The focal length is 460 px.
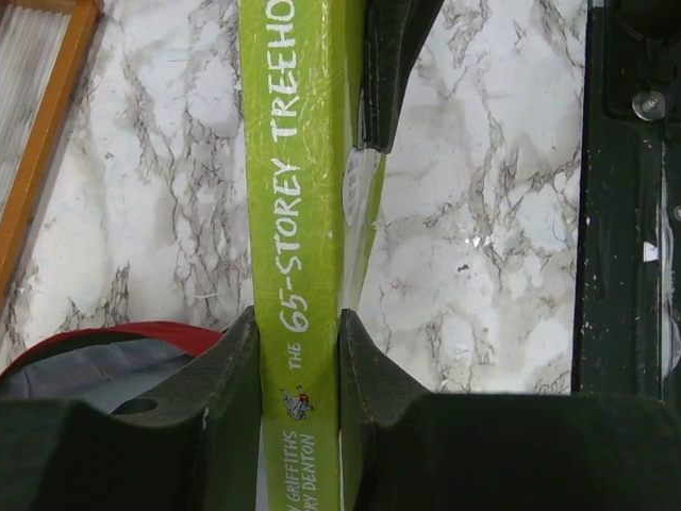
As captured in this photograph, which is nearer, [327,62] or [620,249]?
[327,62]

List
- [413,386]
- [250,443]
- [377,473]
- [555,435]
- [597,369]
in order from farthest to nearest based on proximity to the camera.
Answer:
[597,369], [250,443], [413,386], [377,473], [555,435]

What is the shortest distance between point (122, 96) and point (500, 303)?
1.265 feet

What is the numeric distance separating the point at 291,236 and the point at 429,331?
286mm

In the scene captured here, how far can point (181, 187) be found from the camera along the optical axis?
0.404 metres

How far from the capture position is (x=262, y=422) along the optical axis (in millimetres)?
130

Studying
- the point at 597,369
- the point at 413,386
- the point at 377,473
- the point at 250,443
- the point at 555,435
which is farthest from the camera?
the point at 597,369

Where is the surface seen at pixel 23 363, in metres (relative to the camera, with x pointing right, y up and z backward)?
(-0.212, -0.072, -0.298)

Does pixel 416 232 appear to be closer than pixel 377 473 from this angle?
No

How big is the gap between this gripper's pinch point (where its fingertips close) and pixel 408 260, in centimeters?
25.1

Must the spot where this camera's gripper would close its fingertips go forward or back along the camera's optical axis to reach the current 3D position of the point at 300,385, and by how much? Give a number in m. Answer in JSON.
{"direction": "back", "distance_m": 0.024}

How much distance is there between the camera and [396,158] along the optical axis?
40.8 centimetres

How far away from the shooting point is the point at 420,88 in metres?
0.420

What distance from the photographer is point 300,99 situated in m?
0.103

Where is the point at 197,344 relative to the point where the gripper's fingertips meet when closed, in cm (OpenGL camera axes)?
(-7.6, -3.4, -13.2)

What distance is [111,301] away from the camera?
0.384 metres

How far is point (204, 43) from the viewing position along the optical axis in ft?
1.417

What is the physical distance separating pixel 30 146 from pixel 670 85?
562 mm

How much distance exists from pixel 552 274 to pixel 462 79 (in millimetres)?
190

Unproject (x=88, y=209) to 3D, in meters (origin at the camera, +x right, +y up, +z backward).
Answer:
(-0.224, 0.041, -0.401)

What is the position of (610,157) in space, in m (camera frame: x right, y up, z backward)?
(0.234, 0.086, -0.407)

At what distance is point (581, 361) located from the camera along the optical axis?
1.222 feet

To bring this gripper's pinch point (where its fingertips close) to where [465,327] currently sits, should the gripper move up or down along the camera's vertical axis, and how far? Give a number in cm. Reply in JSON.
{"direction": "down", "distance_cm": 3.8}

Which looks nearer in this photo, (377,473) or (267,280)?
(377,473)

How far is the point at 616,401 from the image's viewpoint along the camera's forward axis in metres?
0.035

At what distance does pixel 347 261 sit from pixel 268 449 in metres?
0.059

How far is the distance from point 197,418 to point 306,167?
6.2cm
